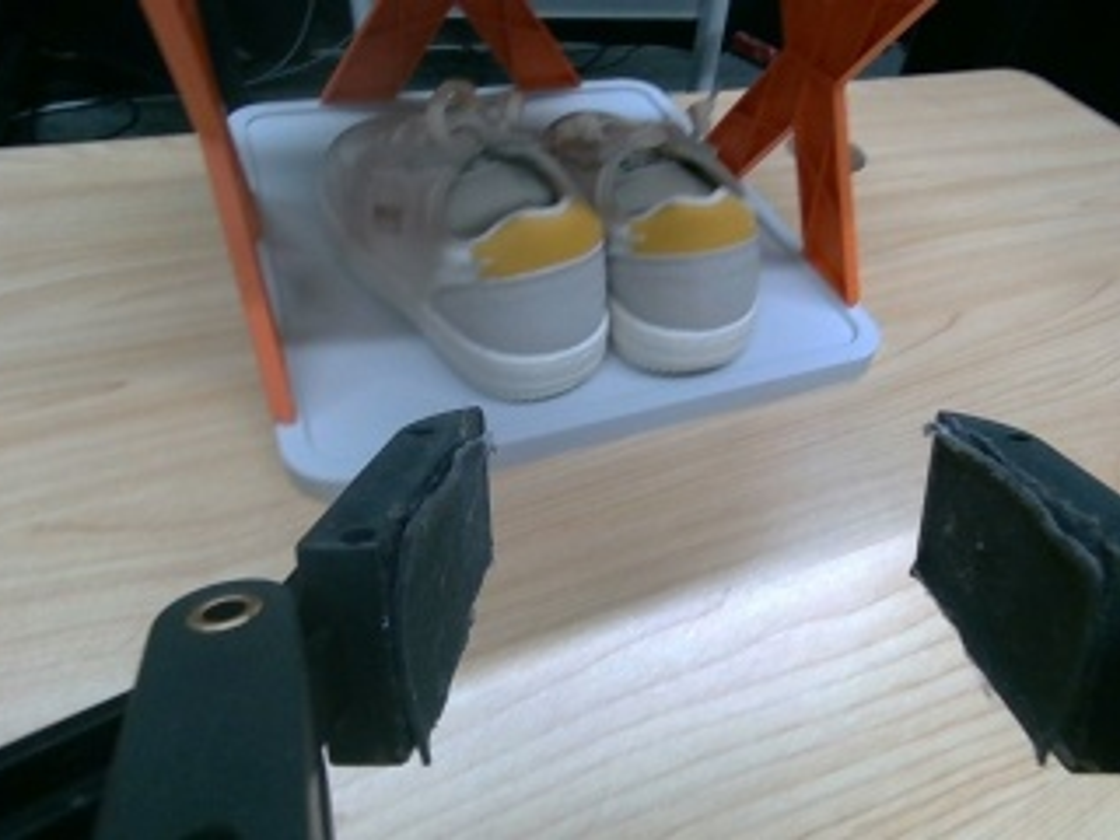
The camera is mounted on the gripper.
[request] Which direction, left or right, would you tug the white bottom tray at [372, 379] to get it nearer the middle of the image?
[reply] right
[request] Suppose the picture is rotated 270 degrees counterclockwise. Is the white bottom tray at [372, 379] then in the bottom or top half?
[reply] top
